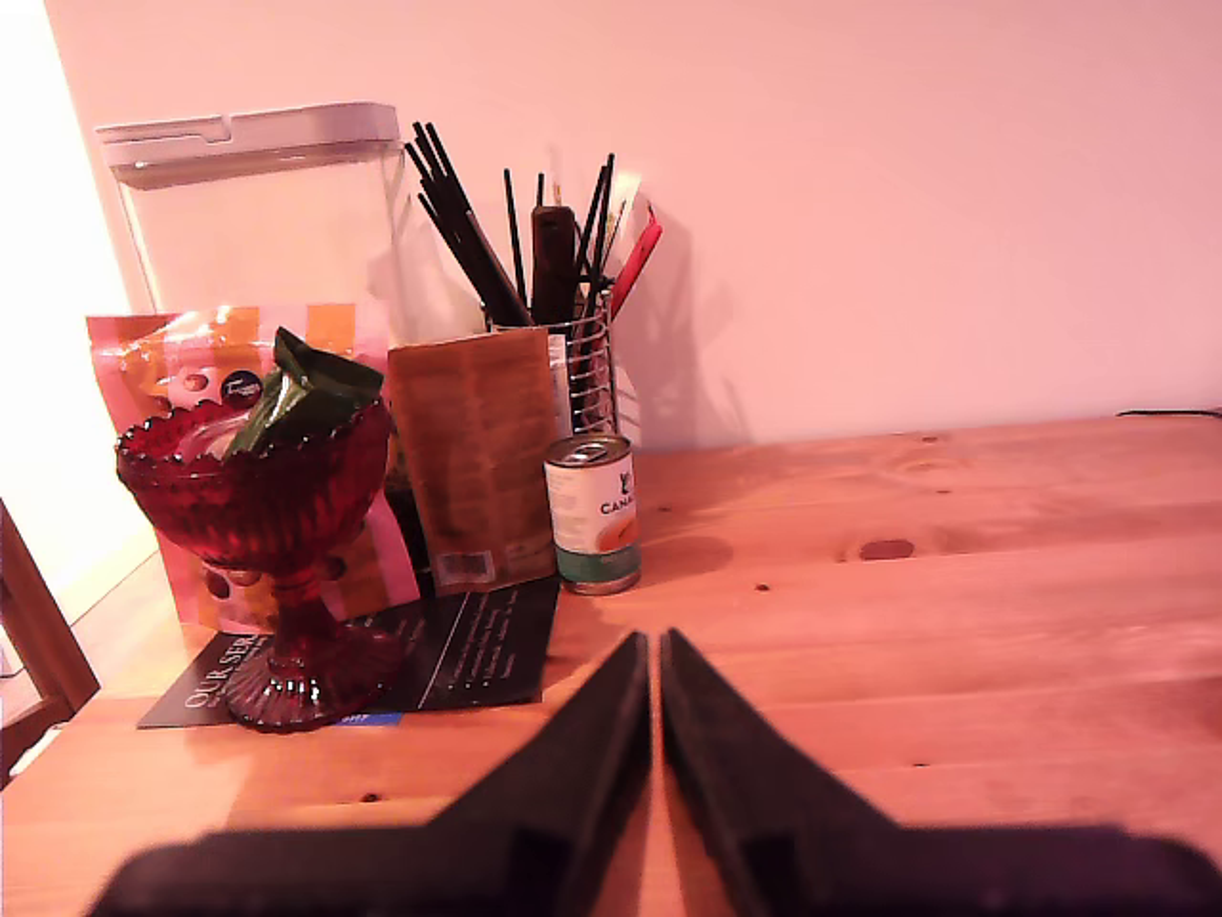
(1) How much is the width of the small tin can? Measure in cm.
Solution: Roughly 5.1 cm
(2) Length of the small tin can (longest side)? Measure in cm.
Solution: Roughly 10.1 cm
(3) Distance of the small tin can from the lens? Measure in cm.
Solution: Roughly 49.7 cm
